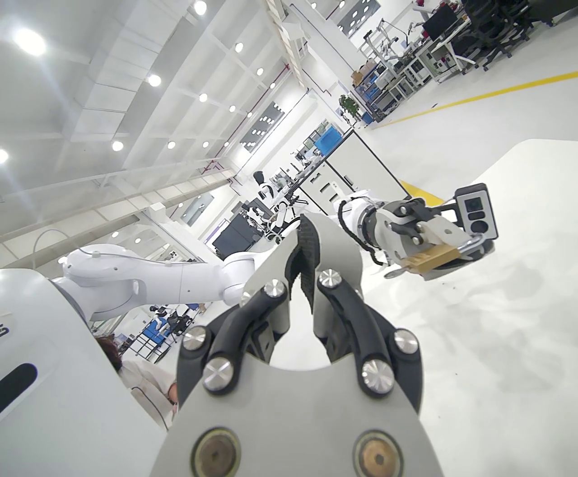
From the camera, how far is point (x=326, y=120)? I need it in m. 5.99 metres
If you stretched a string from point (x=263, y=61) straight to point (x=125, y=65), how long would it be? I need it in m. 3.46 metres
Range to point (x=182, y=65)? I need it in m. 3.34 metres
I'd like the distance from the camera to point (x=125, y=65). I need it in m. 2.57 metres
